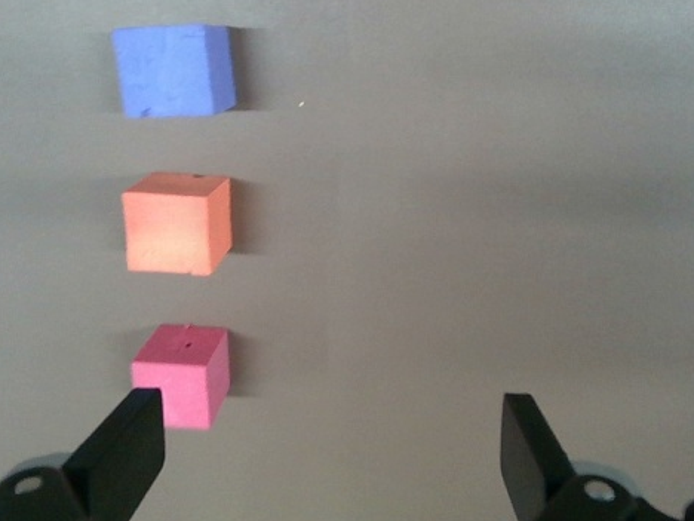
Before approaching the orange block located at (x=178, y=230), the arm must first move 127 mm to the left and 24 mm up.
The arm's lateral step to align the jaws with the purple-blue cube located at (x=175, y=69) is 118 mm to the left.
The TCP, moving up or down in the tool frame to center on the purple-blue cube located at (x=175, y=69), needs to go 135 mm up.
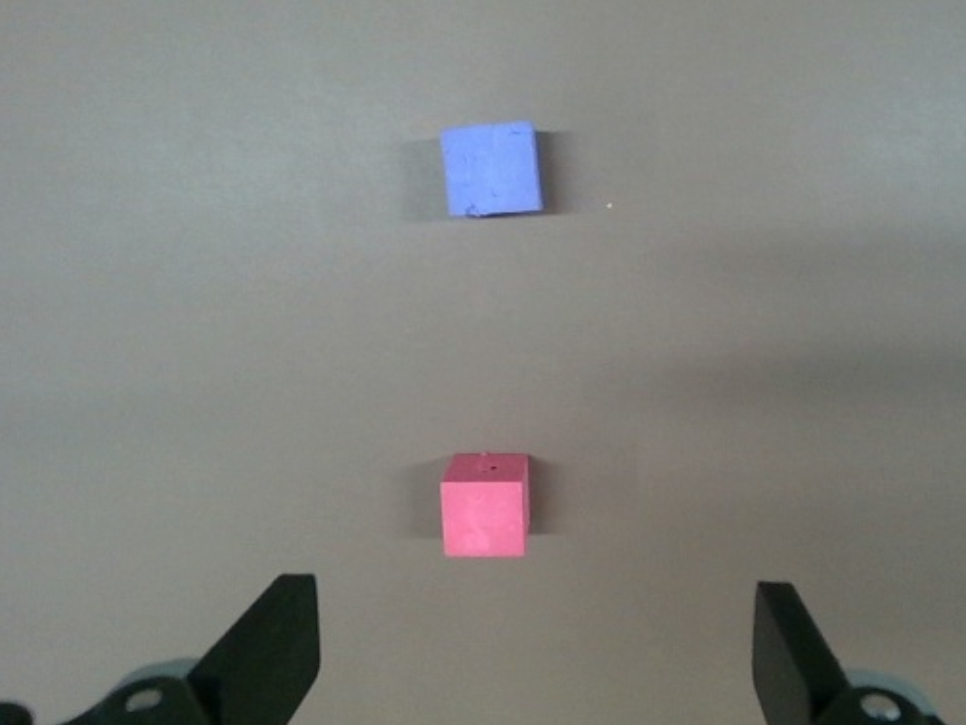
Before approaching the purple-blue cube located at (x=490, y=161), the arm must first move 53 mm to the left and 154 mm up.
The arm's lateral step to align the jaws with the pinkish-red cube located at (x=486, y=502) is 61 mm to the left.
